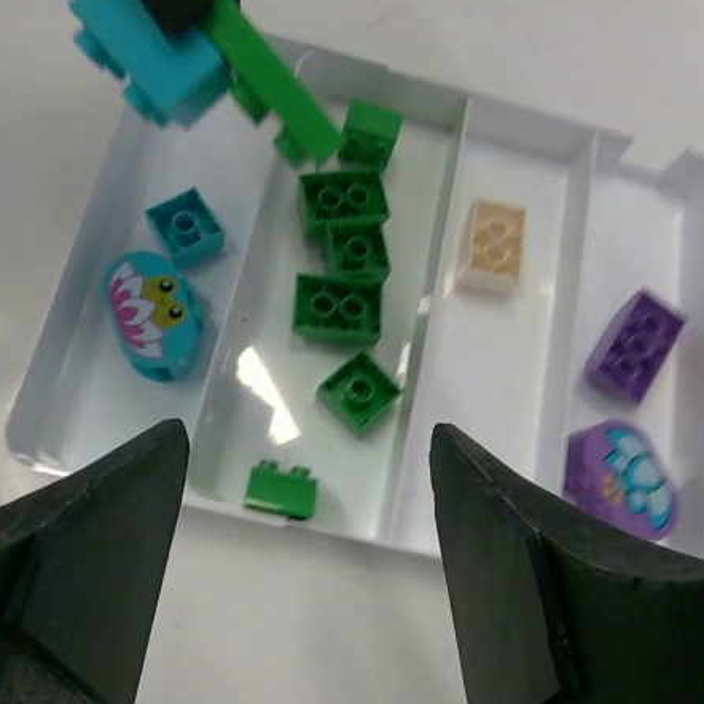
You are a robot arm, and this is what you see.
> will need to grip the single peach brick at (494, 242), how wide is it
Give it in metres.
Something like 0.035 m.
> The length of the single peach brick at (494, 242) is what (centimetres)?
It comes to about 5.3 cm.
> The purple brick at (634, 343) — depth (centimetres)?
About 35.8 cm.
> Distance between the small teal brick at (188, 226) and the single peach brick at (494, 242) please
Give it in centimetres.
Estimated: 17.3 cm.
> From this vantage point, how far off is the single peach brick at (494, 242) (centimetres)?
I'd estimate 35.8 cm.
